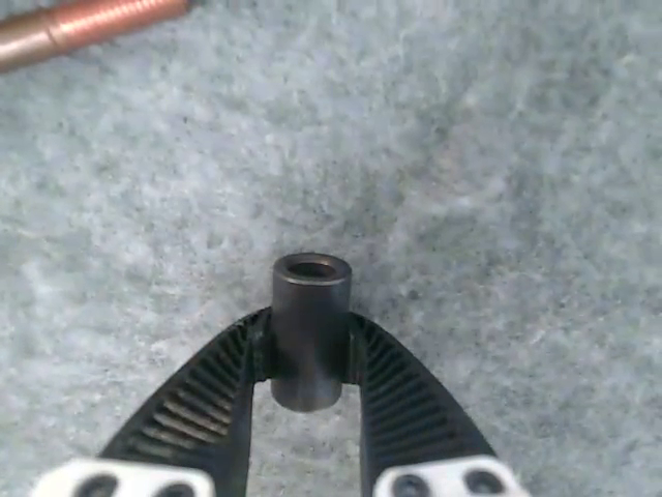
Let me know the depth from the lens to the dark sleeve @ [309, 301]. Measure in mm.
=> 106 millimetres
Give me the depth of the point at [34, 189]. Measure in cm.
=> 12.1 centimetres
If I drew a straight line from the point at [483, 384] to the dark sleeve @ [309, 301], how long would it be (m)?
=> 0.065 metres
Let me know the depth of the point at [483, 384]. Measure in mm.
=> 138 millimetres
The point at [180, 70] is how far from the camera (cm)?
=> 11.4 centimetres
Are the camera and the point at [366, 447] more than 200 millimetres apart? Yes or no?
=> no
